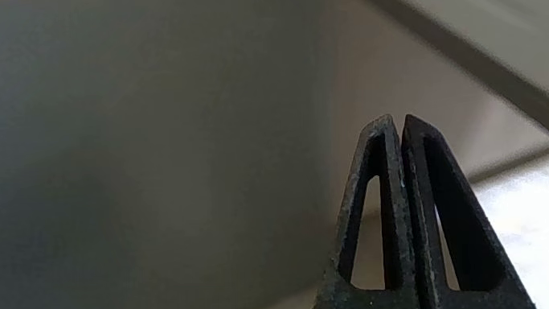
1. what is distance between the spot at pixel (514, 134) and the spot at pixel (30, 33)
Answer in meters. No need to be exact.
1.13
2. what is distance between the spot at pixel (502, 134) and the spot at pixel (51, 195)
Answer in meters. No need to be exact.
1.03
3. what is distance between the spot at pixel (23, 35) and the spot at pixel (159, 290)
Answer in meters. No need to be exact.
0.54
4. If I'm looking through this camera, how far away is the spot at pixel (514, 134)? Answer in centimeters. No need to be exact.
132
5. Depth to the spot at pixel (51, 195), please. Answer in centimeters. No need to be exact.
87
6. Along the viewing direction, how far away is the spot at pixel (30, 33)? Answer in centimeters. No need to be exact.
71
